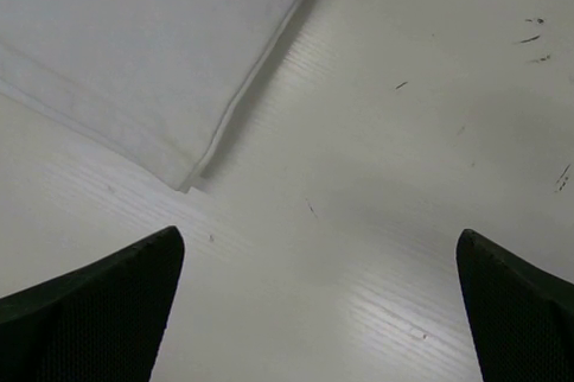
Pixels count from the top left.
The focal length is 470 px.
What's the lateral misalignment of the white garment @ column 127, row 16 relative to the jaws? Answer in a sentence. For the fingers to line up with the white garment, the hand should shift 12.5 cm to the left.
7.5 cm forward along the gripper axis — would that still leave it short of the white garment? Yep
